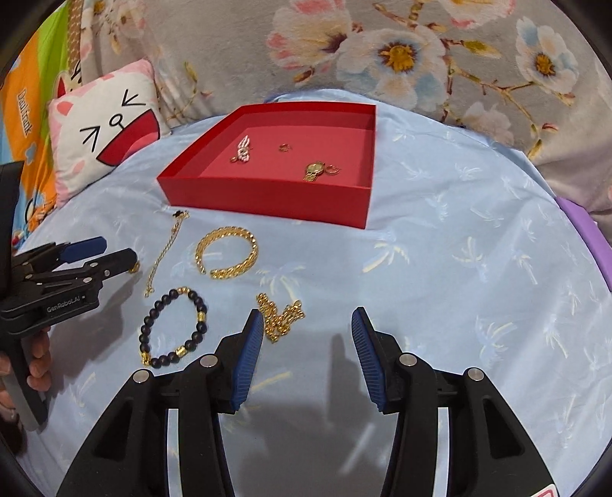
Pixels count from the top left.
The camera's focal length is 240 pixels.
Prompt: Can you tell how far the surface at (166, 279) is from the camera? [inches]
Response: 7.2 inches.

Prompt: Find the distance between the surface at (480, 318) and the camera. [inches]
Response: 5.7 inches.

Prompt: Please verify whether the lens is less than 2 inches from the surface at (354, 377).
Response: Nope.

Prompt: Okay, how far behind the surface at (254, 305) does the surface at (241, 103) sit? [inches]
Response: 12.1 inches.

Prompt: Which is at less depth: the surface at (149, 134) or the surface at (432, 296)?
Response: The surface at (432, 296).

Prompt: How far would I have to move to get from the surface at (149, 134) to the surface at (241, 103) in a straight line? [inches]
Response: 9.8 inches.

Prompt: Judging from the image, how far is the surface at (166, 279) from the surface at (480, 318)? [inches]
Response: 10.5 inches.

